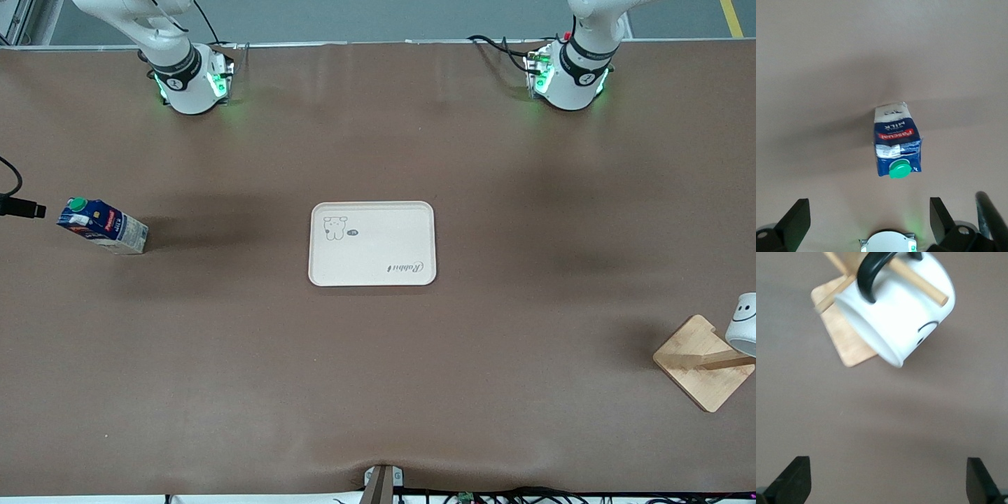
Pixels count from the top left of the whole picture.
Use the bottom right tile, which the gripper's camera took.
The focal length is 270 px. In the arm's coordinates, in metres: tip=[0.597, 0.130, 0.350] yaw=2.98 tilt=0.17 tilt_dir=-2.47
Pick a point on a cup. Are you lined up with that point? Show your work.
Cup: at (902, 310)
Spot straight below the gripper: (879, 410)
Error right in the image ≈ 0.016 m
Error up in the image ≈ 0.118 m
Image right, in the arm's axes = (cos(yaw), sin(yaw)) = (cos(2.98), sin(2.98)) = (-0.987, 0.161)
Image up, in the arm's axes = (-sin(yaw), cos(yaw)) = (-0.161, -0.987)
Move = error right × image right + error up × image up = 0.016 × (-0.987, 0.161) + 0.118 × (-0.161, -0.987) = (-0.035, -0.114) m
Goal = tip + move = (0.597, 0.130) + (-0.035, -0.114) = (0.562, 0.016) m
Distance to move = √((-0.035)² + (-0.114)²) = 0.119 m
Lined up (within 0.02 m)? 0.119 ≥ 0.02, so no
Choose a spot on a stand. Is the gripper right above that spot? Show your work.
Stand: at (845, 337)
Spot straight below the gripper: (879, 410)
Error right in the image ≈ -0.063 m
Error up in the image ≈ 0.141 m
Image right, in the arm's axes = (cos(yaw), sin(yaw)) = (cos(2.98), sin(2.98)) = (-0.987, 0.161)
Image up, in the arm's axes = (-sin(yaw), cos(yaw)) = (-0.161, -0.987)
Move = error right × image right + error up × image up = -0.063 × (-0.987, 0.161) + 0.141 × (-0.161, -0.987) = (0.039, -0.149) m
Goal = tip + move = (0.597, 0.130) + (0.039, -0.149) = (0.636, -0.019) m
Distance to move = √(0.039² + (-0.149)²) = 0.154 m
Lined up (within 0.02 m)? 0.154 ≥ 0.02, so no
